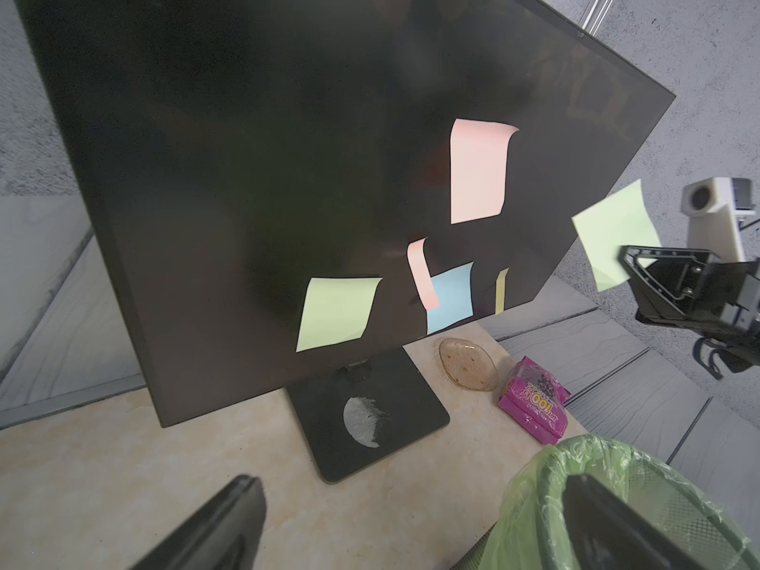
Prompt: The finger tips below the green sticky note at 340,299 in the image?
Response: yes

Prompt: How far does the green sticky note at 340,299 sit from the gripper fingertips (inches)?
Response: 8.8 inches

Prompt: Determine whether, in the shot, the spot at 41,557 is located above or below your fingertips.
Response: below

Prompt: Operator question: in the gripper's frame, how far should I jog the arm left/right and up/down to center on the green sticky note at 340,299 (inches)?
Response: left by 2.2 inches; down by 2.2 inches

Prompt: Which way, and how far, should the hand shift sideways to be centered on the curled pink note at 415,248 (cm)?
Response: right by 1.7 centimeters

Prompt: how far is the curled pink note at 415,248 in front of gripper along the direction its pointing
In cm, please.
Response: 24.3 centimeters

